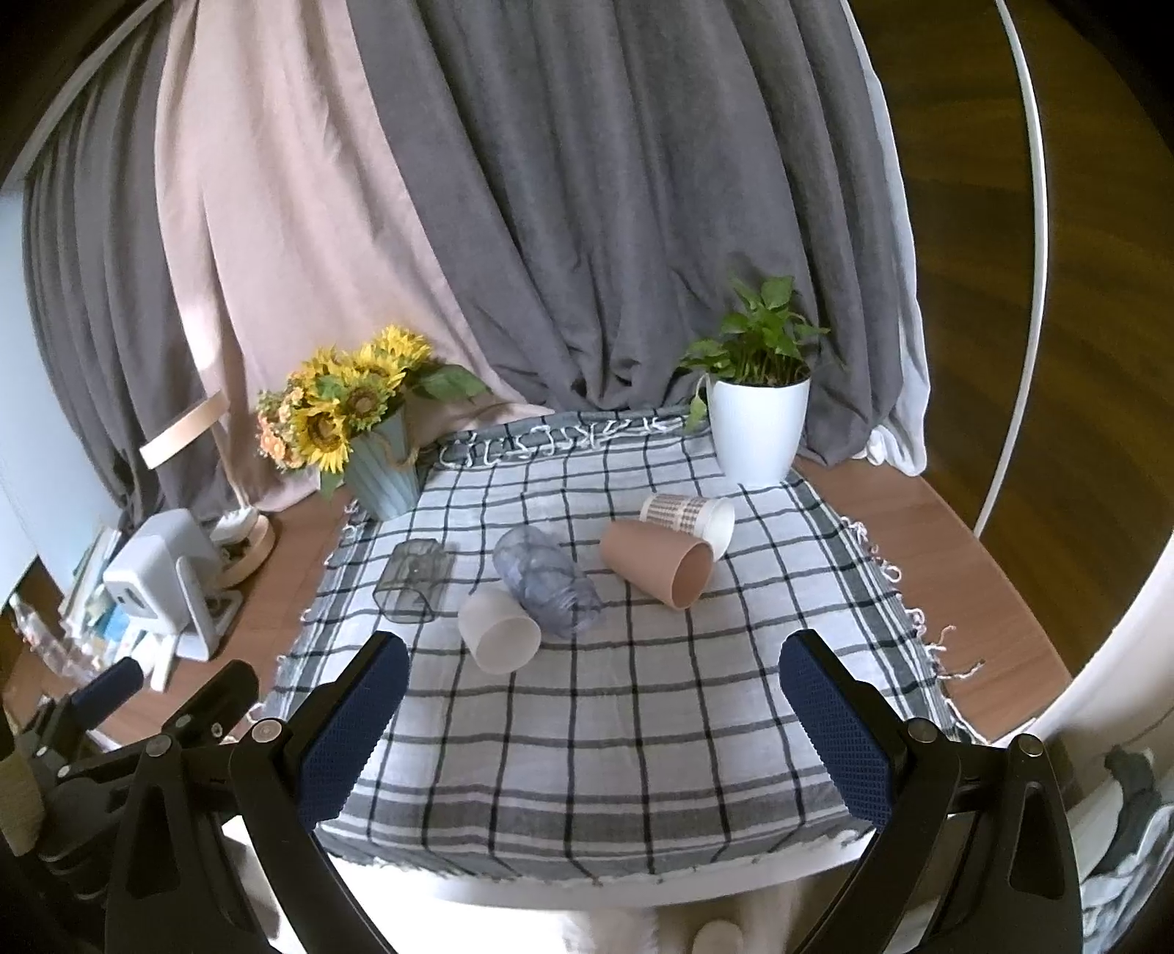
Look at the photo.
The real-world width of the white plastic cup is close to 3.4 inches.
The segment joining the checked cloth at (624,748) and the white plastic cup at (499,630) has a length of 5.9 inches.
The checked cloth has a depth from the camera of 13.2 inches.
